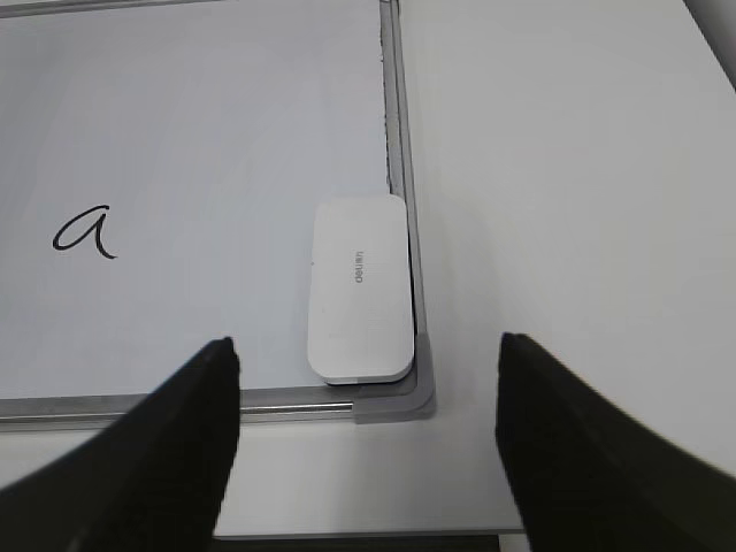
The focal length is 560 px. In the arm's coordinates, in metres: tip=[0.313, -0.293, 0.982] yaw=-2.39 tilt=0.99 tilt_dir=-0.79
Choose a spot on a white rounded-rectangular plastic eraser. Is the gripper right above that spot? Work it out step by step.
White rounded-rectangular plastic eraser: at (361, 321)
Where the gripper would land: (377, 518)
Offset right in the picture ≈ -0.007 m
Offset up in the picture ≈ 0.102 m
Picture right, in the arm's axes = (cos(yaw), sin(yaw)) = (cos(-2.39), sin(-2.39)) = (-0.731, -0.683)
Picture up, in the arm's axes = (-sin(yaw), cos(yaw)) = (0.683, -0.731)
Move = offset right × picture right + offset up × picture up = -0.007 × (-0.731, -0.683) + 0.102 × (0.683, -0.731) = (0.075, -0.070) m
Target = tip + move = (0.313, -0.293) + (0.075, -0.070) = (0.388, -0.363) m
Length of the move = √(0.075² + (-0.070)²) = 0.103 m
Lined up (within 0.02 m)? 0.103 ≥ 0.02, so no
